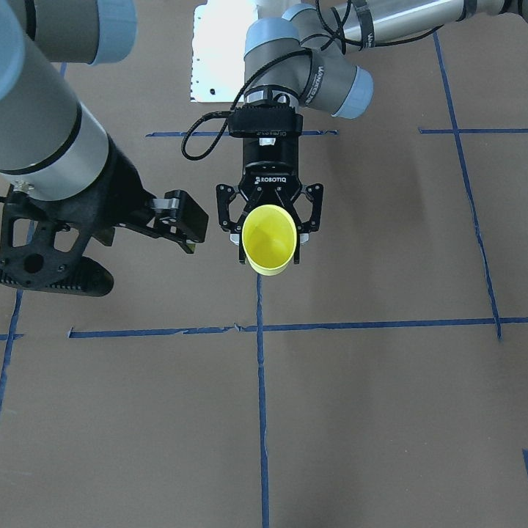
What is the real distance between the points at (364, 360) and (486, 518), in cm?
28.2
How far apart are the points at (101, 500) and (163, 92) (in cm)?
75.0
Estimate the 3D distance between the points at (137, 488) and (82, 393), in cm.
16.8
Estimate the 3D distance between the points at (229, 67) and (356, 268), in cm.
50.3
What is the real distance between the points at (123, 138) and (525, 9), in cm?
73.3
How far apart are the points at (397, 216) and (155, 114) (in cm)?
51.6
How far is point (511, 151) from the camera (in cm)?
100.6
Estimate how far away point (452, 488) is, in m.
0.75
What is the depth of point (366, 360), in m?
0.82
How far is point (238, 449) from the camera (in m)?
0.76
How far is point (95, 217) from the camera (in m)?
0.40
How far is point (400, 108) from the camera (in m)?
1.04
